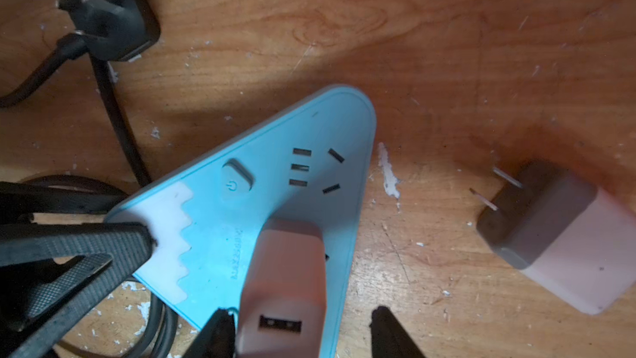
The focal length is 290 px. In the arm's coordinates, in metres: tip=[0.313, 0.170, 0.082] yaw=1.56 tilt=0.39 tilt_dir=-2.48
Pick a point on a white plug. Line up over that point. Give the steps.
White plug: pixel (280, 286)
Where the gripper would land: (302, 323)
Gap right in the picture ≈ -0.005 m
Gap up in the picture ≈ 0.016 m
Picture right, in the arm's axes = (cos(yaw), sin(yaw)) = (cos(1.56), sin(1.56)) = (0.011, 1.000)
Picture up, in the arm's axes = (-sin(yaw), cos(yaw)) = (-1.000, 0.011)
Move = gap right × picture right + gap up × picture up = -0.005 × (0.011, 1.000) + 0.016 × (-1.000, 0.011) = (-0.016, -0.005) m
New position = tip + move = (0.313, 0.170) + (-0.016, -0.005) = (0.297, 0.165) m
Distance to move = √((-0.016)² + (-0.005)²) = 0.017 m
Lined up to begin with (within 0.02 m)? 0.017 < 0.02, so yes
